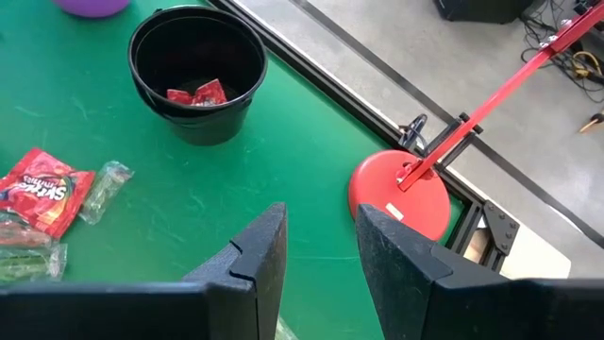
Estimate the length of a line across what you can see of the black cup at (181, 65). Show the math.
True span ~ 14.5 cm
Edge pixels: (130, 42), (251, 97)
Span in the image = sqrt((251 - 130)**2 + (97 - 42)**2) = 133 px
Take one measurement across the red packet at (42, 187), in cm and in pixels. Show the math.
True span ~ 7.5 cm
Edge pixels: (26, 221), (56, 160)
Span in the image = sqrt((56 - 26)**2 + (221 - 160)**2) = 68 px
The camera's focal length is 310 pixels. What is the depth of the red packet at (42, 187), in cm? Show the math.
Distance = focal length * true span / span in the image = 310 * 7.5 / 68 = 34.2 cm
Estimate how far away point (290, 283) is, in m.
0.371
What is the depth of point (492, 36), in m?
2.146
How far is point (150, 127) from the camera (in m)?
0.411
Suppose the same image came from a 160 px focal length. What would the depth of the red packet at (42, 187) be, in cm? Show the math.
Distance = focal length * true span / span in the image = 160 * 7.5 / 68 = 17.6 cm
